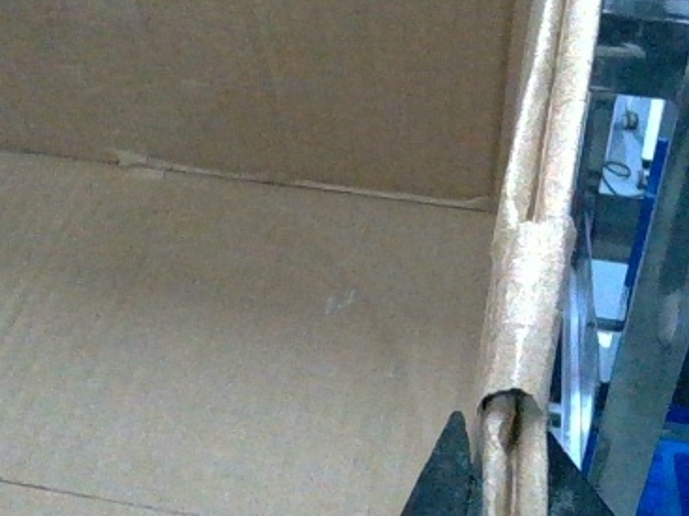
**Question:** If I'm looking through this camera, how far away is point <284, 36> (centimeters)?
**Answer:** 26.0 cm

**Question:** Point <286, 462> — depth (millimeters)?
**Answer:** 268 mm

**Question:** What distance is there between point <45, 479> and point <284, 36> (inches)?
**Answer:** 6.9 in

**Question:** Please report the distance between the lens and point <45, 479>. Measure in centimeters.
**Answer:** 27.6 cm

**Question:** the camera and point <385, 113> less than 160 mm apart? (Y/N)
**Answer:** N

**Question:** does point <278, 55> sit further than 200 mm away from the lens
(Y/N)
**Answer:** Y

